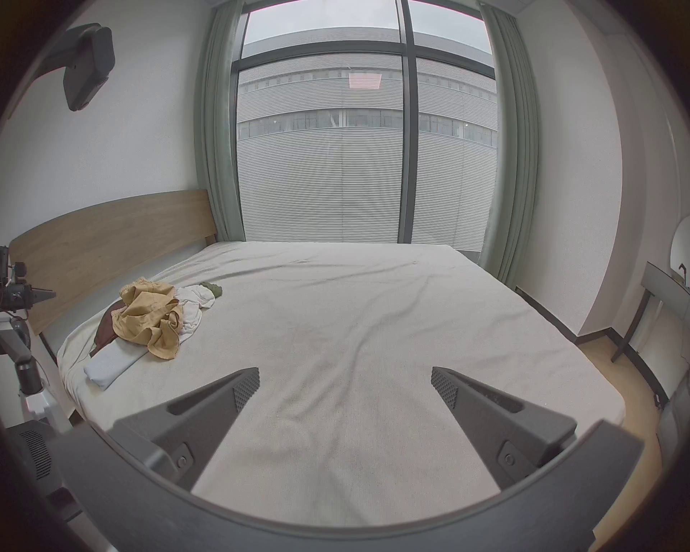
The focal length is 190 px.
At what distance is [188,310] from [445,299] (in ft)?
2.945

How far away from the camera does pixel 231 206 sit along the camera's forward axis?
1.308 meters

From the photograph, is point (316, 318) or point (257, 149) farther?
point (257, 149)

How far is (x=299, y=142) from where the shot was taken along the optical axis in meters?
1.241

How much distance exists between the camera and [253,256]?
1067 mm

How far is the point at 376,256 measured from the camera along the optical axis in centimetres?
107.1

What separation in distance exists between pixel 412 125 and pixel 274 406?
1.617m

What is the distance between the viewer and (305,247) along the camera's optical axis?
4.103 ft

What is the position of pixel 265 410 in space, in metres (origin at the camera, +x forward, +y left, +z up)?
(0.282, 0.144, -0.248)

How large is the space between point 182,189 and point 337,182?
124.1cm

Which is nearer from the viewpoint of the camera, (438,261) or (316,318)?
(316,318)

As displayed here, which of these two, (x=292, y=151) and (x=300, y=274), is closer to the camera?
(x=300, y=274)

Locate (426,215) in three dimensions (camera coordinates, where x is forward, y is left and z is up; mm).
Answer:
(1318, -635, 466)

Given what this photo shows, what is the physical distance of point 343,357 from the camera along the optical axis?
40.6 centimetres

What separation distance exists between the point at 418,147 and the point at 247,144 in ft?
4.453

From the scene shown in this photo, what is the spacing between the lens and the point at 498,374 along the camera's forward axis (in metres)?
0.319

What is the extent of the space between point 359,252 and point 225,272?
2.508 ft

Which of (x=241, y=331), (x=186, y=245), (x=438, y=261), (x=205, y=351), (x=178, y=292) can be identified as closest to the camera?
(x=205, y=351)

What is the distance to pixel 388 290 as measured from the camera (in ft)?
2.278

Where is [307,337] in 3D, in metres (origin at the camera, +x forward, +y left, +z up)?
(0.467, 0.094, -0.160)

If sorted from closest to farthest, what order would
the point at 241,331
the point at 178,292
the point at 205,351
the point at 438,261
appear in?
the point at 205,351 → the point at 241,331 → the point at 178,292 → the point at 438,261

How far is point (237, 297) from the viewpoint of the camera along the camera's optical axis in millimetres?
644

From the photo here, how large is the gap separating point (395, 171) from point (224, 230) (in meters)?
1.481
